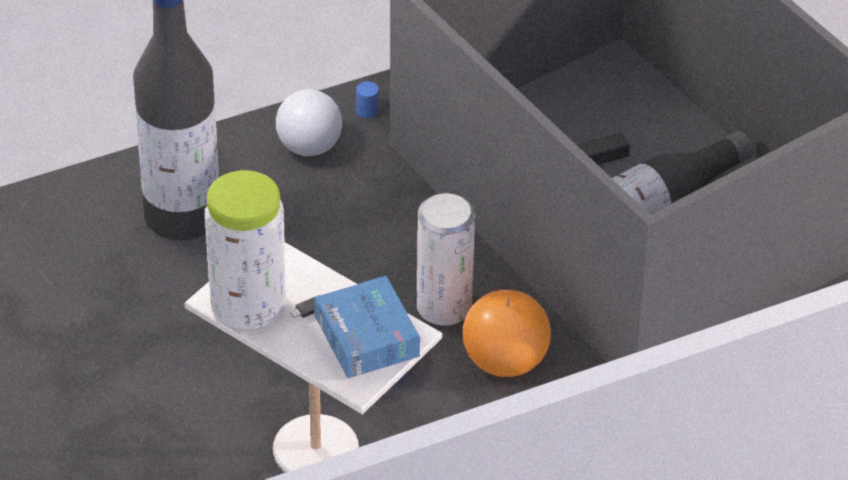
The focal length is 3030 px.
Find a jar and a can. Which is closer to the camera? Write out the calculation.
Jar: at (245, 250), depth ≈ 256.8 cm
Can: at (445, 259), depth ≈ 282.7 cm
Compare the depths: 256.8 < 282.7
Answer: jar
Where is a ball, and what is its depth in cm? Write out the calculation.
Position in the image: (308, 122)
Edges: (276, 123), (341, 123)
Size in pixels = 341 − 276 = 65 px
True size ≈ 6.5 cm
Depth = focal length × true size ÷ size in pixels = 3030 × 6.5 ÷ 65 = 303.0 cm
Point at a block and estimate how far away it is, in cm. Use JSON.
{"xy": [606, 148], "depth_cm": 304.0}
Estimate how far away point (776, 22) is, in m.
2.920
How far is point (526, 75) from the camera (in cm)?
312.2
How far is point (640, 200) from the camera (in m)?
2.941
